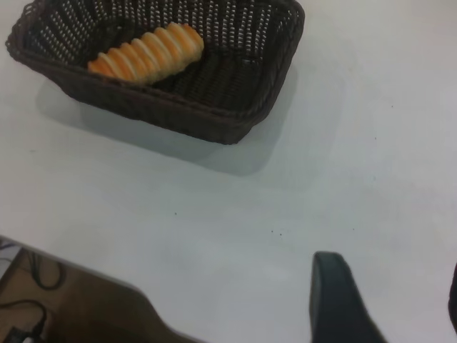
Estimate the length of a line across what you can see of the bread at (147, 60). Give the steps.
Real span ≈ 5.3 cm
Opposite edges: (138, 38), (156, 81)
Apparent span = √((156 - 138)² + (81 - 38)²) = 47 px
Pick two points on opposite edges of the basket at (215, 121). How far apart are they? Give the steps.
Real span ≈ 26.4 cm
Opposite edges: (36, 72), (287, 72)
Apparent span = 287 - 36 = 251 px
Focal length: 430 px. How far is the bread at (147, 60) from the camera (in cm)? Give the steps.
Depth = focal length × real span / apparent span = 430 × 5.3 / 47 = 48.5 cm
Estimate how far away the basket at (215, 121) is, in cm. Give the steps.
Depth = focal length × real span / apparent span = 430 × 26.4 / 251 = 45.2 cm
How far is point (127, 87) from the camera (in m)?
0.43
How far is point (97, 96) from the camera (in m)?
0.49
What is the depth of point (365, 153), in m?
0.51
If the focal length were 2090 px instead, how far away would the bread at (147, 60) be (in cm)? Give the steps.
Depth = focal length × real span / apparent span = 2090 × 5.3 / 47 = 235.7 cm
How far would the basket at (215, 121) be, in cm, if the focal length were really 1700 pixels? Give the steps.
Depth = focal length × real span / apparent span = 1700 × 26.4 / 251 = 178.8 cm
